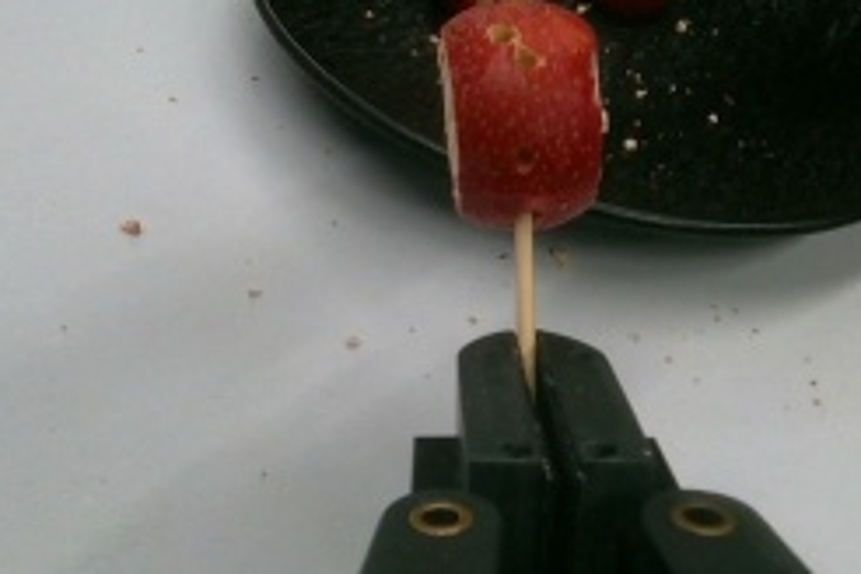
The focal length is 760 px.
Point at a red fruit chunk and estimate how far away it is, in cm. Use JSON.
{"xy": [519, 47], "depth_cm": 8.2}
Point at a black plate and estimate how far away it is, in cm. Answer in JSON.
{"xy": [775, 89], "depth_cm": 22.7}
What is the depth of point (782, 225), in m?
0.17
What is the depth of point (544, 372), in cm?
9.3
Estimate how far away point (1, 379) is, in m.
0.14
